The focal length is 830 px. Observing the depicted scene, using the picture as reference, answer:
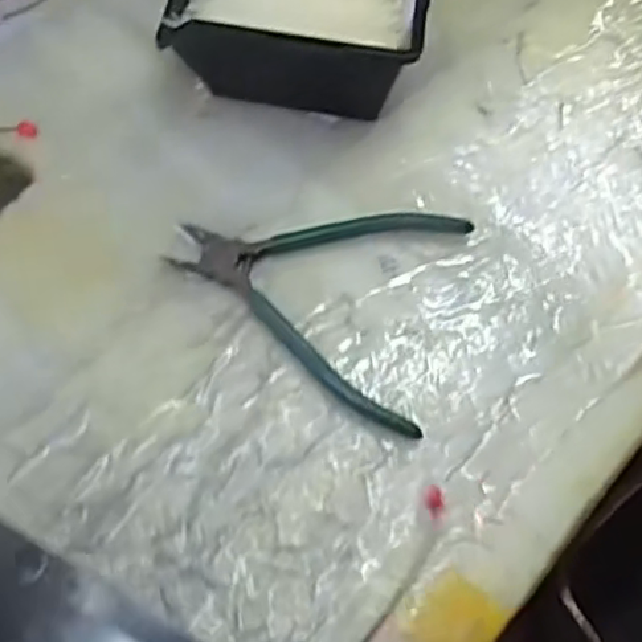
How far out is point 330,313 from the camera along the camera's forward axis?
40.3 cm

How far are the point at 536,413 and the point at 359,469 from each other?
0.09 m

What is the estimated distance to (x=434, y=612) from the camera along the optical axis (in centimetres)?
33.6

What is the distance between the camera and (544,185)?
0.45 metres

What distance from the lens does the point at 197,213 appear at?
1.377 feet

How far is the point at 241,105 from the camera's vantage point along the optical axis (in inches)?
17.98

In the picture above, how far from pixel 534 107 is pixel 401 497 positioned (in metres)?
0.24

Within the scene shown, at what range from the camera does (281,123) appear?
0.46 m

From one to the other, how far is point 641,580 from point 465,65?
0.66 m

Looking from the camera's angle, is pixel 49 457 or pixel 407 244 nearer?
pixel 49 457

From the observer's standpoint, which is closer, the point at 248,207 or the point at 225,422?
the point at 225,422

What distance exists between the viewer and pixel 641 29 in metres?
0.52

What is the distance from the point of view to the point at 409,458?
0.37 metres

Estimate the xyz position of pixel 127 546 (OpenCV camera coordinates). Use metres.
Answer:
(-0.081, 0.094, 0.339)

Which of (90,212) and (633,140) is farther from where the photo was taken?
(633,140)

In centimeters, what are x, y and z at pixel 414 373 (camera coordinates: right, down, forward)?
(4.4, 2.5, 39.0)

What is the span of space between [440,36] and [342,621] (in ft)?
1.12

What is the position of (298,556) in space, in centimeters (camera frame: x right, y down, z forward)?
(-1.0, 9.9, 34.6)

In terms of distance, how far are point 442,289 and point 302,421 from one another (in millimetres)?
101

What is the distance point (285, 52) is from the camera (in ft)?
1.46

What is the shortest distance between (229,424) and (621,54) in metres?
0.33

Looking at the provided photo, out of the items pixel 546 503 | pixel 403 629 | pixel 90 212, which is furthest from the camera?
pixel 90 212

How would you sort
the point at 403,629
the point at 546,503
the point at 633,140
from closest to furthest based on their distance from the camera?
the point at 403,629 < the point at 546,503 < the point at 633,140
